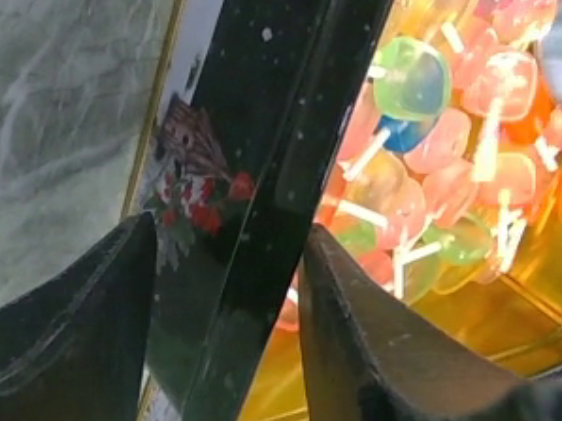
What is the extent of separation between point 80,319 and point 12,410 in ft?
0.093

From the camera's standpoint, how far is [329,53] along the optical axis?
0.118 metres

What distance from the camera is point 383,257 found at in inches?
8.94

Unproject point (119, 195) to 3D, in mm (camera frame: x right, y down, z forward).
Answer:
(-38, -4, 173)

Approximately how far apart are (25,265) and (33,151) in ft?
0.096

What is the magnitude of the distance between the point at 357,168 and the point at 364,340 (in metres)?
0.115

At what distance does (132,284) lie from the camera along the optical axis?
0.402 feet

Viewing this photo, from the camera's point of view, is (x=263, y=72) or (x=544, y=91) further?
(x=544, y=91)

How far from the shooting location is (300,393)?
0.636 feet

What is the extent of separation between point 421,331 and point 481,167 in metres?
0.155

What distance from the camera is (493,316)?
260 millimetres

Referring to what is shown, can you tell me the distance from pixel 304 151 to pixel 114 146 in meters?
0.057

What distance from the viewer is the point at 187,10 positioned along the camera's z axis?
150 millimetres

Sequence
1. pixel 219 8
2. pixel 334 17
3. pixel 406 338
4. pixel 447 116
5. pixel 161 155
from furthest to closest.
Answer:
pixel 447 116
pixel 161 155
pixel 219 8
pixel 334 17
pixel 406 338

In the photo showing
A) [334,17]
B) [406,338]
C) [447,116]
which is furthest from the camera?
[447,116]

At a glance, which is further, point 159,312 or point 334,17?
point 159,312

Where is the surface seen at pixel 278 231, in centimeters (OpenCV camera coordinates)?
(-0.1, 0.4, 13.5)

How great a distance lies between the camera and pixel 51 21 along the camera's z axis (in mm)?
140

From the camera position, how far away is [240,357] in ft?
0.489

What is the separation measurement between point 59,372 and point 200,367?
3.21 inches

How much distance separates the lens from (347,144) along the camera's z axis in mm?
190

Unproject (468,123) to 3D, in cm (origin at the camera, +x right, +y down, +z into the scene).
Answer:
(5.6, -2.6, 22.2)

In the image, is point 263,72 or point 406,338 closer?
point 406,338
